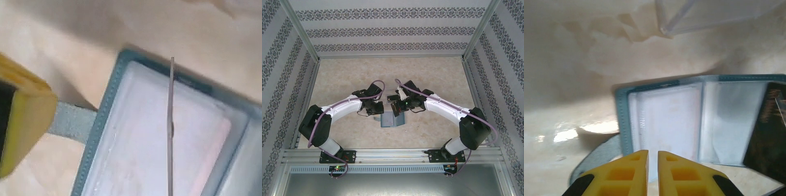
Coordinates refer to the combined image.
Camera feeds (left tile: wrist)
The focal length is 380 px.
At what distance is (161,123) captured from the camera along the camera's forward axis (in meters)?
0.193

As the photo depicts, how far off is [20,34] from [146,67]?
10.3 centimetres

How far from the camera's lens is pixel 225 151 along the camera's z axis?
0.580 ft

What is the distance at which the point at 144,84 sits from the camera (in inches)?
7.80

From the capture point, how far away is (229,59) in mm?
185

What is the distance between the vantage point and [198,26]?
0.194 meters

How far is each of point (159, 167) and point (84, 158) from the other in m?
0.053

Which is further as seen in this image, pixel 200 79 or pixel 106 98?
pixel 106 98

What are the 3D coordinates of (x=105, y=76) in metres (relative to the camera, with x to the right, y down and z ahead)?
(-0.015, -0.012, 0.225)

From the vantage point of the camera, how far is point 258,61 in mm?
178

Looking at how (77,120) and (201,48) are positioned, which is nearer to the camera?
(201,48)

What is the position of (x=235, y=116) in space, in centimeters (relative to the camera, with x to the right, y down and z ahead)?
(4.9, 0.9, 17.4)

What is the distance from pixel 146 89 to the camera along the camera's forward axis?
198 mm

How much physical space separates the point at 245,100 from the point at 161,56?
5.2cm

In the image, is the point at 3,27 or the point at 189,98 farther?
the point at 3,27

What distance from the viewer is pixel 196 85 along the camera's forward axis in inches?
7.53

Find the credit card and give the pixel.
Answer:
(170, 162)

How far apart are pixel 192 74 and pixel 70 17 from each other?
8.8 cm
